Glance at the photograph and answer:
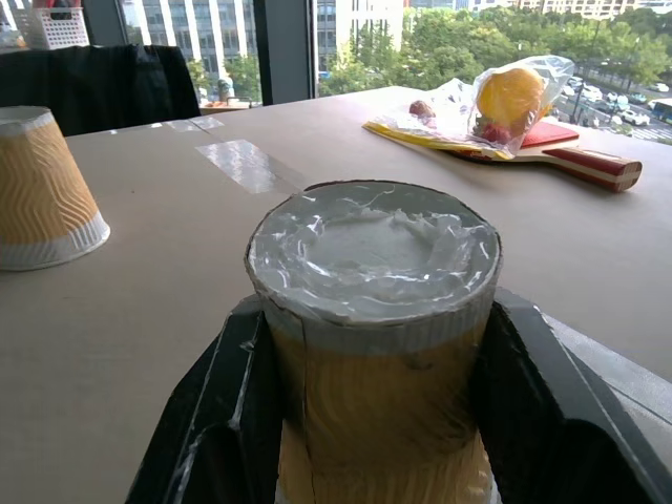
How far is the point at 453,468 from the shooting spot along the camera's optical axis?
0.262 feet

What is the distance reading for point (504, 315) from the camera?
0.238ft

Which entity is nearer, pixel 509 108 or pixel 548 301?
pixel 548 301

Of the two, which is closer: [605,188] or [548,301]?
[548,301]

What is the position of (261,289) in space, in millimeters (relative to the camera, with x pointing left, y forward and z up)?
(12, 71, -6)

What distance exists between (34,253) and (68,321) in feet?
0.226

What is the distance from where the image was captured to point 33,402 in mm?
176

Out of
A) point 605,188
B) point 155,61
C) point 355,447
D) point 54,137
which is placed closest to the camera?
point 355,447

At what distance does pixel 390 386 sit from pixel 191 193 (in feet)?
1.107

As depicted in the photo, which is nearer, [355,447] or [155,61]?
[355,447]

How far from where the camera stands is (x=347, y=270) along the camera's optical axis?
0.243 ft

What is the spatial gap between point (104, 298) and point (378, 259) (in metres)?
0.215

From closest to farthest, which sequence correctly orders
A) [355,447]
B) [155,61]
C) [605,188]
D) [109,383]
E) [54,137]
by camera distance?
[355,447], [109,383], [54,137], [605,188], [155,61]

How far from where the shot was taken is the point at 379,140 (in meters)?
0.492

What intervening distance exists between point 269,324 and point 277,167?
1.197 ft

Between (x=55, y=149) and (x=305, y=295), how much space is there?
9.78 inches

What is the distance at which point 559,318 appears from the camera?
20.5cm

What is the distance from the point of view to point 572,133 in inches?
17.45

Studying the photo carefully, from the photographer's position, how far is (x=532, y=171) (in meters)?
0.390

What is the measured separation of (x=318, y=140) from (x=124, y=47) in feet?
1.723

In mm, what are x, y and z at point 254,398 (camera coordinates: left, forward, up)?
(12, 64, -22)

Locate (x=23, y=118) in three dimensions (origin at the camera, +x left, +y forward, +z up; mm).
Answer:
(176, 236, 78)

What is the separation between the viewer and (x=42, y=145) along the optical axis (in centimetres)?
23.7
